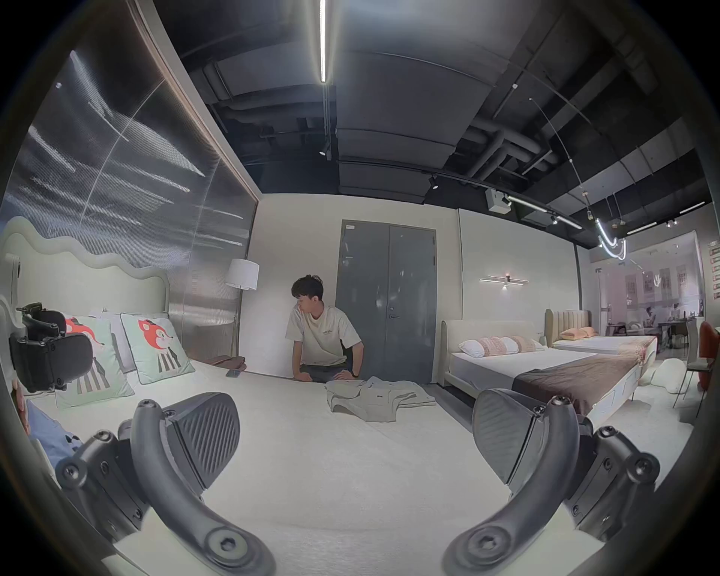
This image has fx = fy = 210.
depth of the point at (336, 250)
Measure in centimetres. Around 298 centimetres.
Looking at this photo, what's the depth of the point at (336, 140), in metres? Around 2.12 metres.
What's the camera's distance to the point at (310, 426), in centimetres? Around 69 centimetres.
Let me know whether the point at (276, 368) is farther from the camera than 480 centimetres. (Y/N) N.
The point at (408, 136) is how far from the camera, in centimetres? Around 184 centimetres.
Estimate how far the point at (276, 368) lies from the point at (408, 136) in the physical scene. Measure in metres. Around 3.28 metres.
